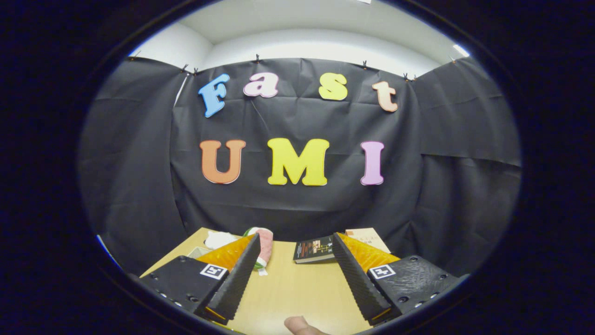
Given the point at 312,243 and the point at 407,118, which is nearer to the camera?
the point at 312,243

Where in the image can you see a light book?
(369, 238)

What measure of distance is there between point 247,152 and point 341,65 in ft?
3.292

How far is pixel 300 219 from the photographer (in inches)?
34.57

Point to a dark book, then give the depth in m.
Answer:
(314, 249), 0.616 m

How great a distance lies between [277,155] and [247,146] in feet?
0.676

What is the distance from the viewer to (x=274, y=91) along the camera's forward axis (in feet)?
2.749

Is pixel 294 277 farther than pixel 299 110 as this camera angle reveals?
No

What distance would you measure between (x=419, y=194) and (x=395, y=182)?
27.3cm

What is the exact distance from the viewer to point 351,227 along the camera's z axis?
885 mm

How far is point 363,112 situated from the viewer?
852mm

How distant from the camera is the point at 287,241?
0.891 m

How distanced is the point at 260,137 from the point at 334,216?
0.719 meters

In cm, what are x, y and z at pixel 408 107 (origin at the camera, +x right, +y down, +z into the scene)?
(83.3, -56.2, 83.6)

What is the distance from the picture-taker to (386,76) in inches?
32.42

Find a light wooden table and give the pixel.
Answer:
(288,289)

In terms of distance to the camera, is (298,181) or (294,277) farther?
(298,181)

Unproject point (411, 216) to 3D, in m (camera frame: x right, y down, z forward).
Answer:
(0.842, 0.404, 0.865)

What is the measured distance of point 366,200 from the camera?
0.875m

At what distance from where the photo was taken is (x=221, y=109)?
85.2cm
